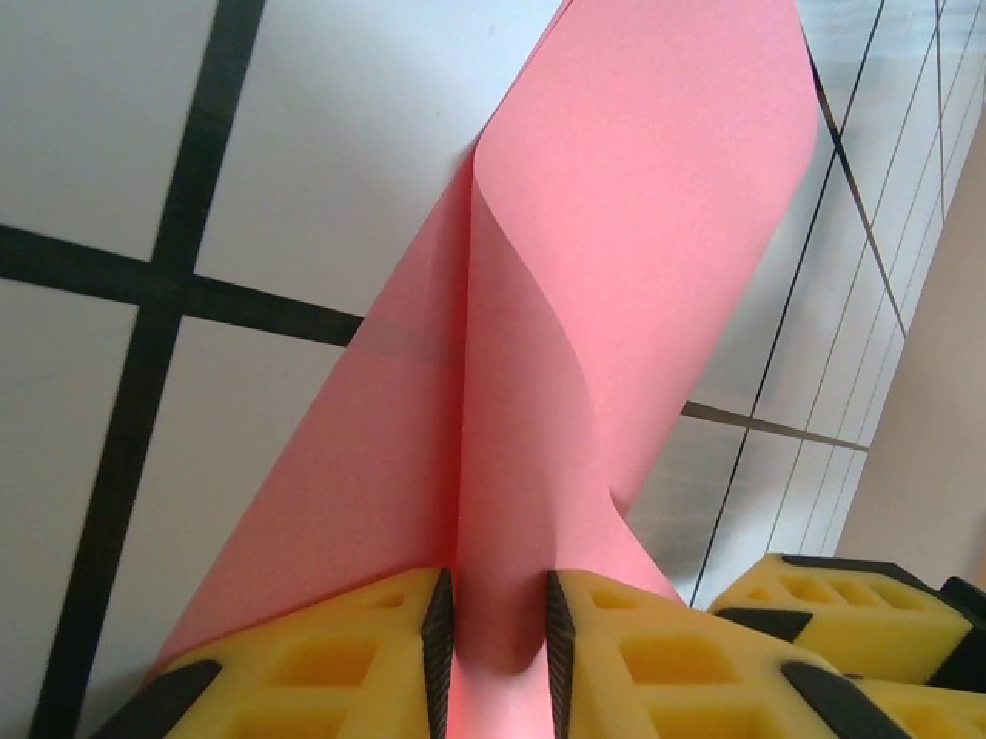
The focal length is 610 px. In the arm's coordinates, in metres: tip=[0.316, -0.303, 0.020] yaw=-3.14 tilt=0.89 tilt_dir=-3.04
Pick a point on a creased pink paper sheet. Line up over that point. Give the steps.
Creased pink paper sheet: pixel (484, 431)
Going straight down, the gripper lands at: (499, 594)
Error right in the image ≈ 0.002 m
Error up in the image ≈ 0.026 m
Image right, in the arm's axes = (cos(yaw), sin(yaw)) = (cos(-3.14), sin(-3.14)) = (-1.000, -0.002)
Image up, in the arm's axes = (-sin(yaw), cos(yaw)) = (0.002, -1.000)
Move = error right * image right + error up * image up = 0.002 * (-1.000, -0.002) + 0.026 * (0.002, -1.000) = (-0.002, -0.026) m
New position = tip + move = (0.316, -0.303) + (-0.002, -0.026) = (0.314, -0.329) m
Distance to move = sqrt((-0.002)^2 + (-0.026)^2) = 0.026 m
Lined up before moving (within 0.02 m)? 0.026 >= 0.02, so no
